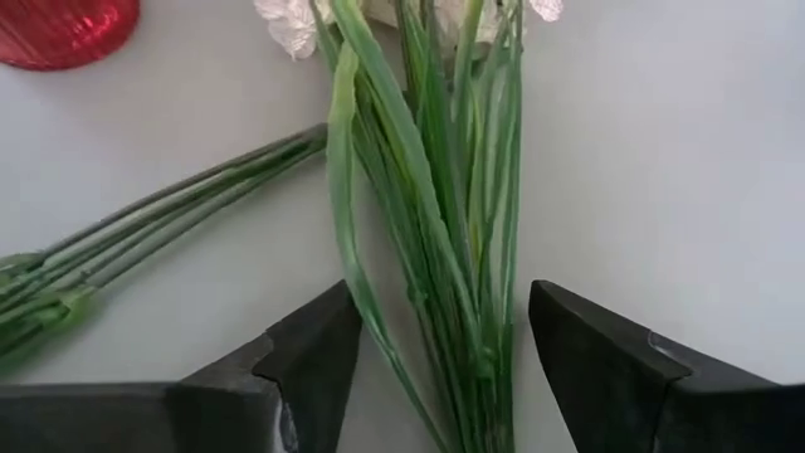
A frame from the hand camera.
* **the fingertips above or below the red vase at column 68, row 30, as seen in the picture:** below
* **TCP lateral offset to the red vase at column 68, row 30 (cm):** 11.2 to the left
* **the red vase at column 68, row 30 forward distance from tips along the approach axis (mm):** 38
